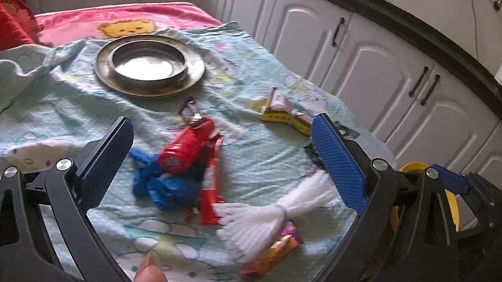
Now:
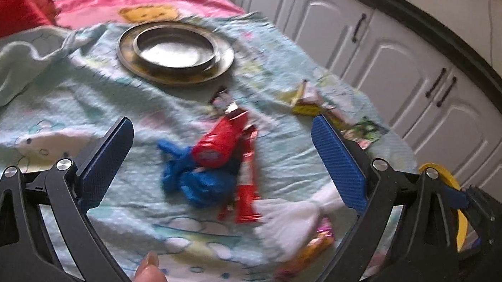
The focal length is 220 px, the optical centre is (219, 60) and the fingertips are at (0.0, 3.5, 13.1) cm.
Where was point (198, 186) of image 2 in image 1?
[163, 191]
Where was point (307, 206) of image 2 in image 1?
[271, 210]
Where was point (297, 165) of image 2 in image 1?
[264, 171]
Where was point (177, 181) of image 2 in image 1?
[145, 187]
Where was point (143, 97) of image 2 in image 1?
[117, 110]
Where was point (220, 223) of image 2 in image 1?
[187, 225]
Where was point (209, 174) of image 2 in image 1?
[173, 180]
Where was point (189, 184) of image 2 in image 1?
[156, 189]
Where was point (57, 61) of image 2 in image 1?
[39, 77]
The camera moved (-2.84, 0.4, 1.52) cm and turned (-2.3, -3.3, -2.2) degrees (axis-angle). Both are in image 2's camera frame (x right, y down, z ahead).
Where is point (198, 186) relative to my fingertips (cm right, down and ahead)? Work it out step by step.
In image 1: (163, 191)
Lens distortion: too large to triangulate
Estimated depth ~ 16.7 cm
Right of the camera ~ -1.8 cm
Down from the camera ~ 11.0 cm
From the fingertips = (right, down, depth) - fingertips = (-1.8, 11.0, 16.7) - (0.0, 3.5, 13.1) = (-1.8, 7.5, 3.6) cm
Is that point where the fingertips would close? no
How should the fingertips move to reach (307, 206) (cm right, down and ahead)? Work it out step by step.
In image 1: (271, 210)
Lens distortion: too large to triangulate
Estimated depth ~ 15.9 cm
Right of the camera ~ 8.2 cm
Down from the camera ~ 13.7 cm
From the fingertips = (right, down, depth) - fingertips = (8.2, 13.7, 15.9) - (0.0, 3.5, 13.1) = (8.2, 10.2, 2.8) cm
Is that point where the fingertips would close? no
